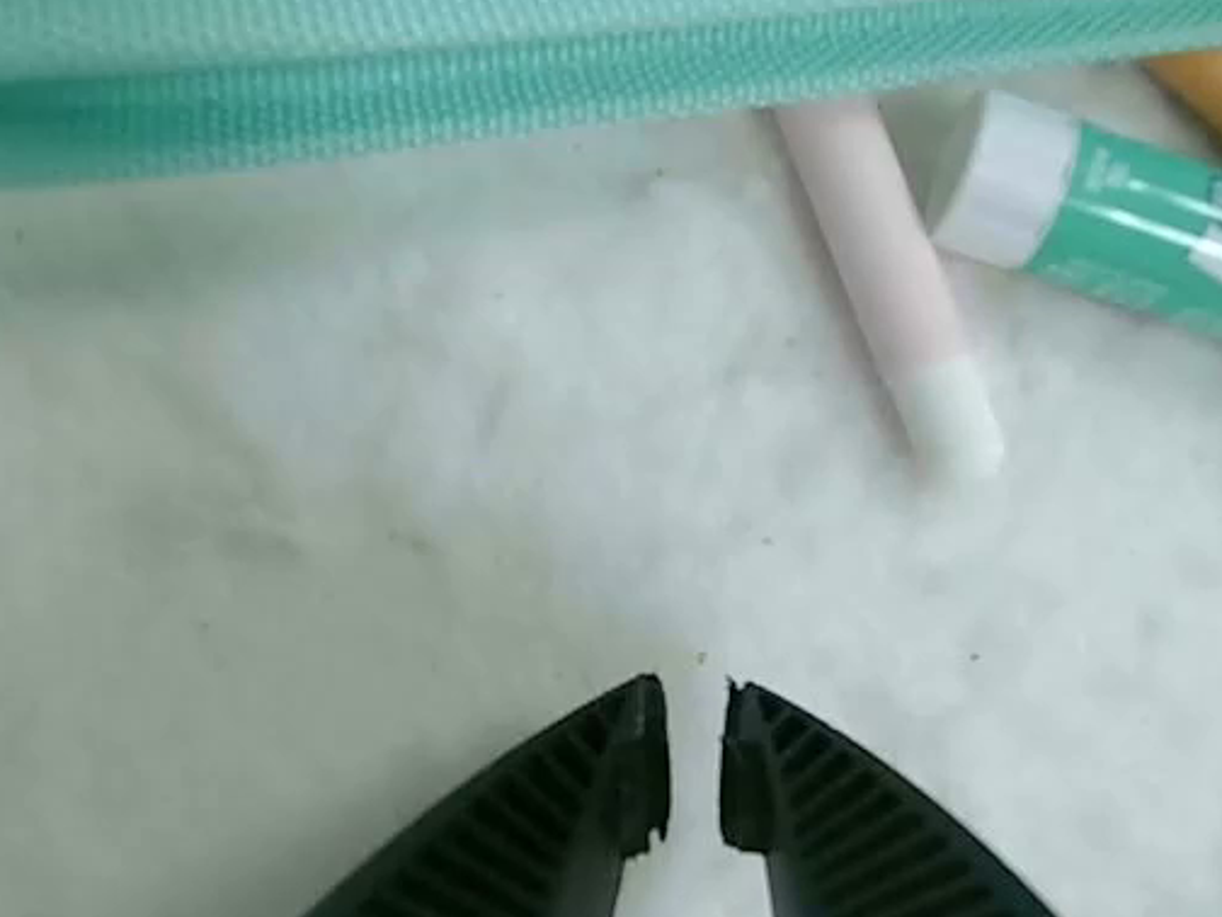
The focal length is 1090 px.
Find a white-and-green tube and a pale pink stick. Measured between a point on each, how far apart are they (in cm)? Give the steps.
White-and-green tube: pixel (1186, 238), depth ≈ 16.1 cm
Pale pink stick: pixel (881, 289), depth ≈ 16.0 cm
Gap in the image plane ≈ 4.6 cm
Depth gap = 16.1 - 16.0 = 0.1 cm
Distance = sqrt(gap in the image plane^2 + depth gap^2) = sqrt(4.6^2 + 0.1^2) = 4.6 cm
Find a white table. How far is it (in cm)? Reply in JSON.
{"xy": [263, 532], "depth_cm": 15.0}
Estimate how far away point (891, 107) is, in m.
0.171
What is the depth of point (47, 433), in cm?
14.4
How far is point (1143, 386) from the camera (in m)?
0.178
